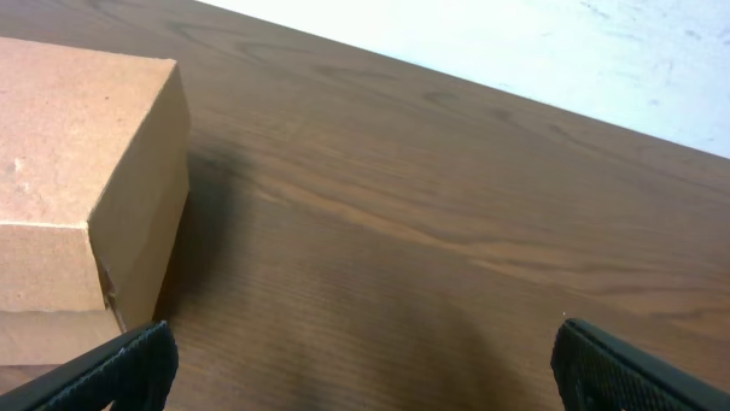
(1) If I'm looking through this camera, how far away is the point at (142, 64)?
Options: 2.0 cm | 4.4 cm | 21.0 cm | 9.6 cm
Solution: 21.0 cm
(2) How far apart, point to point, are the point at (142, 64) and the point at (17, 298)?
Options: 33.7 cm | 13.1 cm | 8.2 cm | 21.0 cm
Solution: 13.1 cm
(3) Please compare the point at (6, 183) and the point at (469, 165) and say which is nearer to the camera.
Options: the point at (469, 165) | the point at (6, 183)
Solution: the point at (6, 183)
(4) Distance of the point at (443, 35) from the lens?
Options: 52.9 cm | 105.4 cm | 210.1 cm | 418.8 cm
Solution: 52.9 cm
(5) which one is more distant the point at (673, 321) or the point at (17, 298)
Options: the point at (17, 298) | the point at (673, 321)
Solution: the point at (673, 321)
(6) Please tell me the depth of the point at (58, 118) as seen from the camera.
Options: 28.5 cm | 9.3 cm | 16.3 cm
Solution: 16.3 cm
